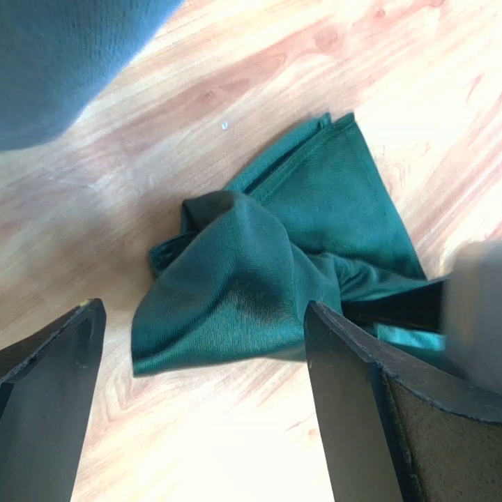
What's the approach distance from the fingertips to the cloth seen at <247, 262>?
0.028m
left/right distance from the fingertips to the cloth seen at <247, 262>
right by 0.016m
